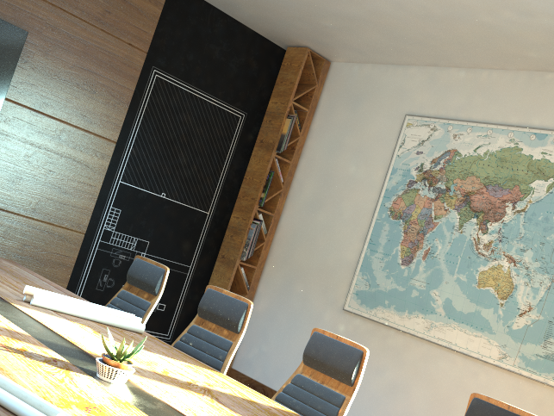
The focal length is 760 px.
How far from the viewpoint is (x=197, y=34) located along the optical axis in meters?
7.93

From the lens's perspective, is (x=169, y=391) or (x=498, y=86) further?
(x=498, y=86)

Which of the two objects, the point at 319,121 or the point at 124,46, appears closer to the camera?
the point at 124,46

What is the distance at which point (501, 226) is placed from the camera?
6701mm

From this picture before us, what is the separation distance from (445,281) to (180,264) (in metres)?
2.91

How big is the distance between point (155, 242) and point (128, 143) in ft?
3.67

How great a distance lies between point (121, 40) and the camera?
7.22m

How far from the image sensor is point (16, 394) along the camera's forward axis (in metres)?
2.01

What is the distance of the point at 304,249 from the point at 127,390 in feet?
18.4

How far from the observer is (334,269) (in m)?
7.85

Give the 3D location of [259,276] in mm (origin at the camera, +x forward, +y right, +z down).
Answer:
(8480, -193, 756)

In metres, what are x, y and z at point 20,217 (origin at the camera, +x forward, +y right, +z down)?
(6.84, -2.33, 0.09)

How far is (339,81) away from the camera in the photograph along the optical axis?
28.0 feet

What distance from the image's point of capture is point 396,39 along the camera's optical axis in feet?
23.7

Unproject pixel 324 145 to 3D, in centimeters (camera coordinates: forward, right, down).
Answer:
(842, 52, -68)

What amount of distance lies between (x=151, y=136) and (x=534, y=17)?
3.84 m

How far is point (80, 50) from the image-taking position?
6952 mm

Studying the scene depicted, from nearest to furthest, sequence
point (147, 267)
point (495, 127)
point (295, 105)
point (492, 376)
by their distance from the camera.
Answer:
point (147, 267) < point (492, 376) < point (495, 127) < point (295, 105)

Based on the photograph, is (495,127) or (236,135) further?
(236,135)

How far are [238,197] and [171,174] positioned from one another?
33.5 inches

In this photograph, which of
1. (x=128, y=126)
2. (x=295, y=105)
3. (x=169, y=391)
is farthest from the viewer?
(x=295, y=105)

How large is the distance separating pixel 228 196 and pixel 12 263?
12.2 feet

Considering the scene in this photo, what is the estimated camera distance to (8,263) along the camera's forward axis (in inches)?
201
